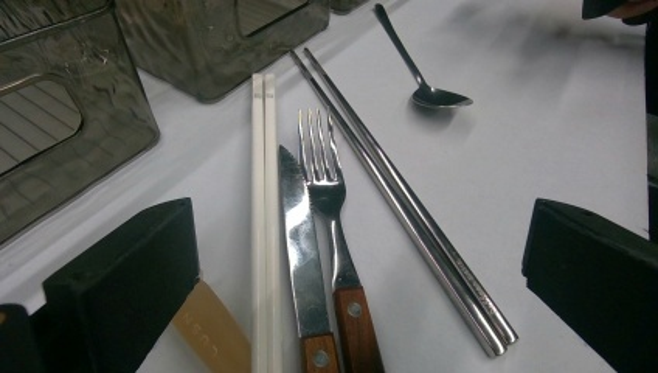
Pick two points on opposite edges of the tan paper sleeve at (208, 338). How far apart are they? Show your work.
Real span ≈ 1.8 cm
Edges: (194, 350), (233, 319)
Apparent span = √((233 − 194)² + (350 − 319)²) = 50 px
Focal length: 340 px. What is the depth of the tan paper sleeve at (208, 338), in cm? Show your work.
Distance from the camera = focal length × real span / apparent span = 340 × 1.8 / 50 = 12.2 cm
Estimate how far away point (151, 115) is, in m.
0.184
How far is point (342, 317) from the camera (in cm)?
13.5
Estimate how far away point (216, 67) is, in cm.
20.9
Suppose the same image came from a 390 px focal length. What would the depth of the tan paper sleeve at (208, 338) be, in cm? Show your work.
Distance from the camera = focal length × real span / apparent span = 390 × 1.8 / 50 = 14.0 cm
